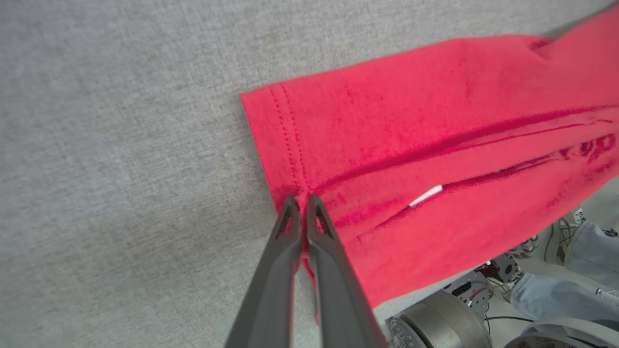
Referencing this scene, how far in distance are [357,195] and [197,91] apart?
85 mm

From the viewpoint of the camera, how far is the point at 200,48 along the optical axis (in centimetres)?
9.1

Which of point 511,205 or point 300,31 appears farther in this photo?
point 511,205

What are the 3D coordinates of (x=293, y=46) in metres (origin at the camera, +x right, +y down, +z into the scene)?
(-0.007, -0.059, 0.100)

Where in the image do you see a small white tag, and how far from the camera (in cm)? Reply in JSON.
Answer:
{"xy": [425, 195], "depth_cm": 13.3}

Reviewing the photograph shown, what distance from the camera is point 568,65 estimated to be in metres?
0.135

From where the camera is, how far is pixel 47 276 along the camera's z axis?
0.092 m

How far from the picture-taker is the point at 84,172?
0.089 metres

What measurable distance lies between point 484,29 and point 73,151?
0.204 m

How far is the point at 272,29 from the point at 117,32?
5.7cm

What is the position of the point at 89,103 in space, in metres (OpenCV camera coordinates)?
(-0.082, -0.030, 0.084)

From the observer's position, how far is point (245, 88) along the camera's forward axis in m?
0.099

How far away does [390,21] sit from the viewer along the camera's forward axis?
11.0cm

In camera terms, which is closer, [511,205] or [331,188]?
[331,188]

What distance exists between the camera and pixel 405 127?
0.398 feet

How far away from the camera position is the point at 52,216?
0.290 feet

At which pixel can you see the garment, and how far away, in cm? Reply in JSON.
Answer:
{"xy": [411, 135], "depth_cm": 12.3}

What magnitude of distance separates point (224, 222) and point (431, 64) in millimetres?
127
